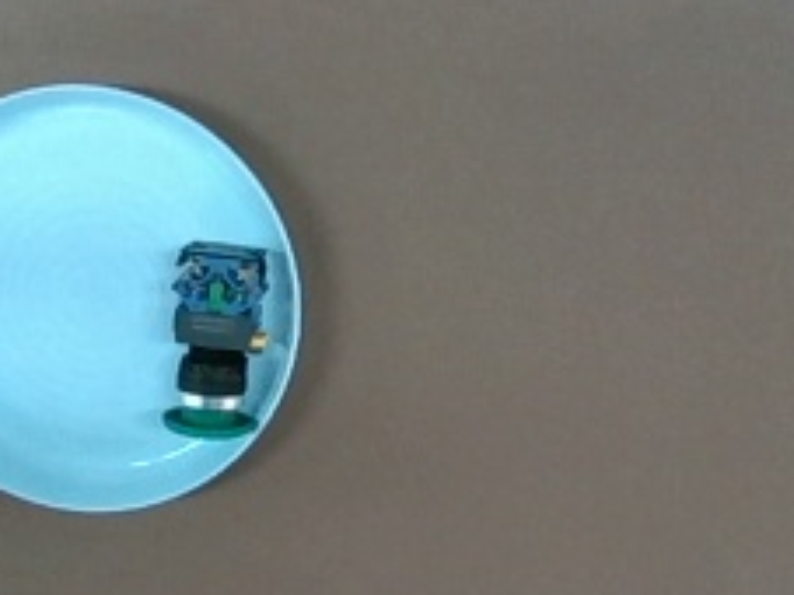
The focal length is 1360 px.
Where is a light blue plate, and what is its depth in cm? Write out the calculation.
Position in the image: (40, 225)
Edges: (87, 89), (87, 509)
Apparent size = 509 - 89 = 420 px
Physical size ~ 18.2 cm
Depth = focal length * physical size / apparent size = 1360 * 18.2 / 420 = 58.9 cm
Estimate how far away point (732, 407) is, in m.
0.57
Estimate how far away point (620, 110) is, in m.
0.56
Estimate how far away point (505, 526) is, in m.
0.59
